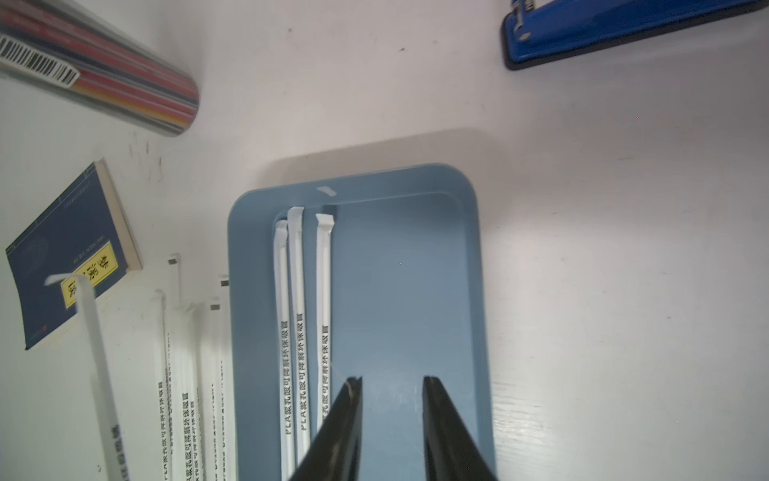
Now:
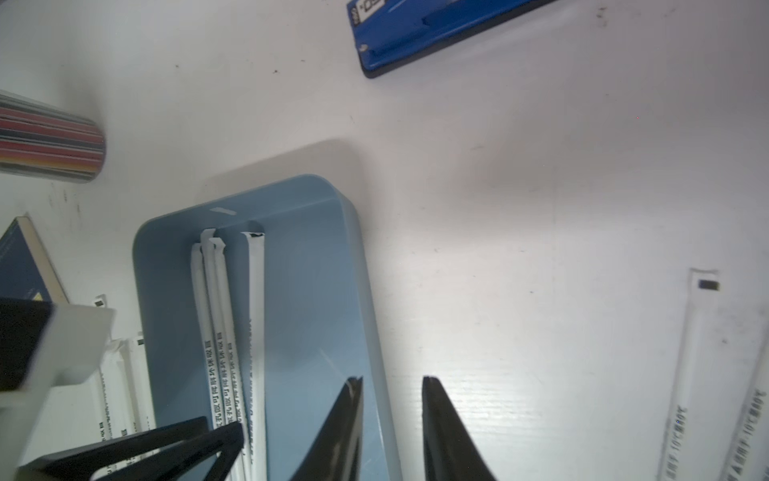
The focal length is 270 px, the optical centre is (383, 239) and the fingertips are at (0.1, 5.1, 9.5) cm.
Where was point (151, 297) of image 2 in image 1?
[243, 267]
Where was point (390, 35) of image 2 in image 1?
[558, 26]
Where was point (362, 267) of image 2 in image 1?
[476, 266]
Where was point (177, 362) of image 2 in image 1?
[256, 338]
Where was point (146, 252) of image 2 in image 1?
[242, 221]
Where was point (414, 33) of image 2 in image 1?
[579, 28]
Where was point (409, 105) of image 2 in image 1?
[553, 103]
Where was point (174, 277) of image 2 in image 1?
[259, 251]
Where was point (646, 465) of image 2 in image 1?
out of view
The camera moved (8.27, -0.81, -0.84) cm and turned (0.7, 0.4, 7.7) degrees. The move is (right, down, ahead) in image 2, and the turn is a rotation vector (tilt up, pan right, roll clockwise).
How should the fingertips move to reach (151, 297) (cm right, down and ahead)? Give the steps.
In image 1: (243, 267)
Lens distortion: small
Corrected for the turn = (243, 267) rotated by (-0.7, -0.4, -7.7) degrees = (246, 289)
Disparity in x = 246 − 151 = 95 px
Pixels from centre = 246 − 383 = -137 px
Depth = (focal length × move right − pixels from centre × move ahead) / disparity = (270 × 8.27 − (-137) × (-0.84)) / 95 = (2232.9 − 115.08) / 95 = 2117.82 / 95 = 22.3 cm
Right of the camera ≈ -19.2 cm
Down from the camera ≈ 4.5 cm
From the fingertips = (right, down, depth) − fingertips = (-19.2, 4.5, 22.3) − (0.1, 5.1, 9.5) = (-19.3, -0.6, 12.8) cm
If I closed now, would that point be between the fingertips? no
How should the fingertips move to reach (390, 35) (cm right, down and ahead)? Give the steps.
In image 1: (558, 26)
Lens distortion: small
Corrected for the turn = (558, 26) rotated by (-0.7, -0.4, -7.7) degrees = (524, 11)
Disparity in x = 524 − 390 = 134 px
Pixels from centre = 524 − 383 = 141 px
Depth = (focal length × move right − pixels from centre × move ahead) / disparity = (270 × 8.27 − 141 × (-0.84)) / 134 = (2232.9 − (-118.44)) / 134 = 2351.34 / 134 = 17.5 cm
Right of the camera ≈ 0.4 cm
Down from the camera ≈ -12.4 cm
From the fingertips = (right, down, depth) − fingertips = (0.4, -12.4, 17.5) − (0.1, 5.1, 9.5) = (0.3, -17.5, 8.0) cm
If I closed now, would that point be between the fingertips? no
